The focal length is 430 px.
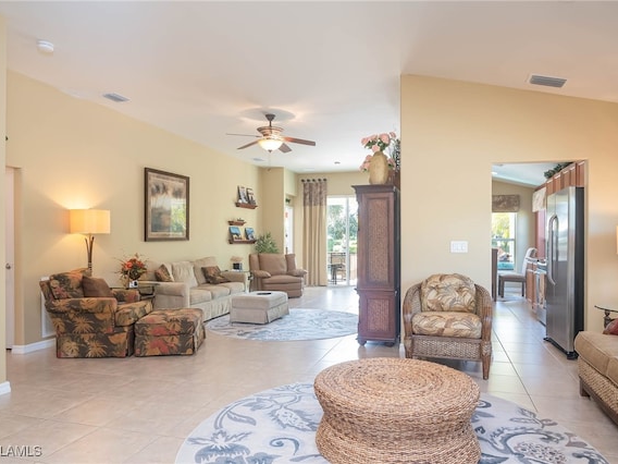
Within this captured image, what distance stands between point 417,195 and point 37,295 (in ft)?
14.5

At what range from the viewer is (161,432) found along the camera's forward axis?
2.79 metres

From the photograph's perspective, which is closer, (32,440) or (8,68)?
(32,440)

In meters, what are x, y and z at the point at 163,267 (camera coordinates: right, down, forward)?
(-2.14, 0.52, 6.37)

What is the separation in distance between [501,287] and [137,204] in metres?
7.16

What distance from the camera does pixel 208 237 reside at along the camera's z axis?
8299 mm

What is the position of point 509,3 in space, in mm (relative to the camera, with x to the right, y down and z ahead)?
(1378, -1565, 2938)

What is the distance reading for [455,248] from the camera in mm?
4633

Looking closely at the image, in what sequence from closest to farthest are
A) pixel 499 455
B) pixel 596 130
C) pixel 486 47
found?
1. pixel 499 455
2. pixel 486 47
3. pixel 596 130

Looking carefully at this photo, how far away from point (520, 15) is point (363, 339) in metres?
3.56

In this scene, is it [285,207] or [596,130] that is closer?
[596,130]

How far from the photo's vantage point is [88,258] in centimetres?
540

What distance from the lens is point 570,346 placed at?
4.41 m

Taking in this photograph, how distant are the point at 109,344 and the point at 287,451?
2829mm

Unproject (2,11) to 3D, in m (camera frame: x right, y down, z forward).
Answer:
(-2.38, -1.71, 3.38)

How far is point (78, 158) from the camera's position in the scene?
5.44 m

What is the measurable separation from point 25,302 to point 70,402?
2016 mm

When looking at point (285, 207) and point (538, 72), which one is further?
point (285, 207)

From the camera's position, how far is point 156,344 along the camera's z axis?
15.1ft

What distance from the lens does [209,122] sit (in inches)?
256

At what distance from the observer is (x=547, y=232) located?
531cm

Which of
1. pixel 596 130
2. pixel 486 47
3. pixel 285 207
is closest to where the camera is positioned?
pixel 486 47

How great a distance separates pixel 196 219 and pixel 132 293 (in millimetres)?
2987
